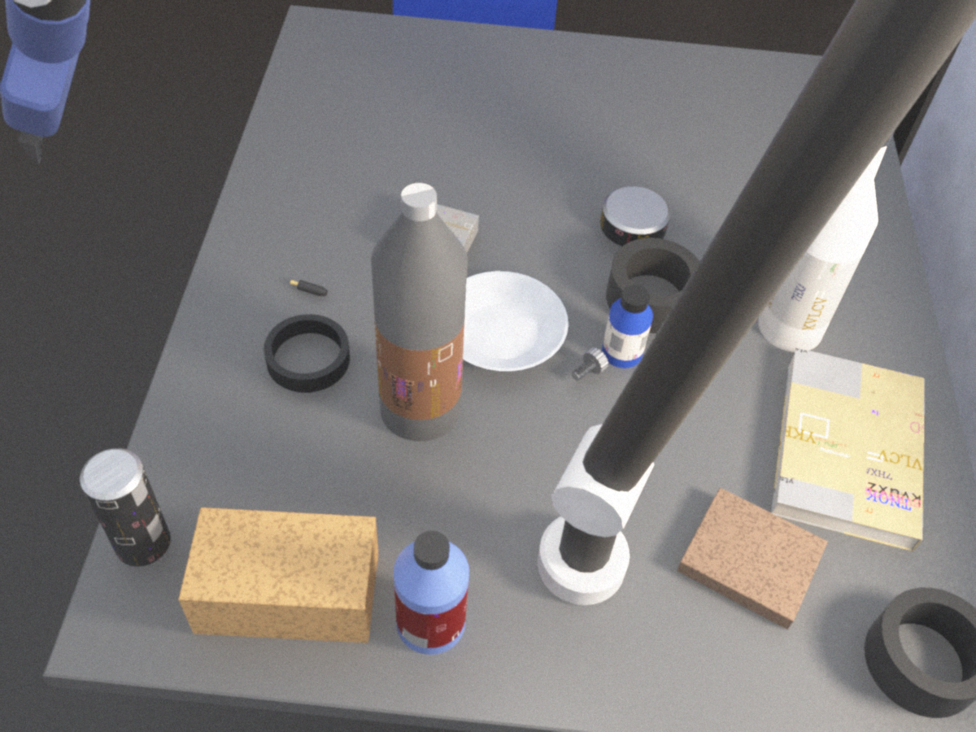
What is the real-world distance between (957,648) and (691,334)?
20.50 inches

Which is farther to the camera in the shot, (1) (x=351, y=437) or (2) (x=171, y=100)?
(2) (x=171, y=100)

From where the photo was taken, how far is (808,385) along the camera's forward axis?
1.124 meters

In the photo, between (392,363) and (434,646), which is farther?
(392,363)

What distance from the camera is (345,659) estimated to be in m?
0.934

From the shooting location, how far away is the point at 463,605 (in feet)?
2.940

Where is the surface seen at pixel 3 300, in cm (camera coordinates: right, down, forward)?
(-106.5, -14.4, 224.0)

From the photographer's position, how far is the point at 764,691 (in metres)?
0.934

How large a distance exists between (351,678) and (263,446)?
272 millimetres

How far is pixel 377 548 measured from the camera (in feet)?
3.245

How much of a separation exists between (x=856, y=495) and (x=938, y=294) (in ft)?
1.981

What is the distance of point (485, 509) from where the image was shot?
103.7 centimetres

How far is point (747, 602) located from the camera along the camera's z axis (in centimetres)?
97.5

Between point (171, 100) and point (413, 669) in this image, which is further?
point (171, 100)

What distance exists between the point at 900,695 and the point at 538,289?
1.874ft

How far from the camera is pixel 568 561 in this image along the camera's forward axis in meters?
0.959

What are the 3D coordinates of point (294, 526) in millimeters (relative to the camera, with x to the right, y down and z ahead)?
(-177, 147, 931)
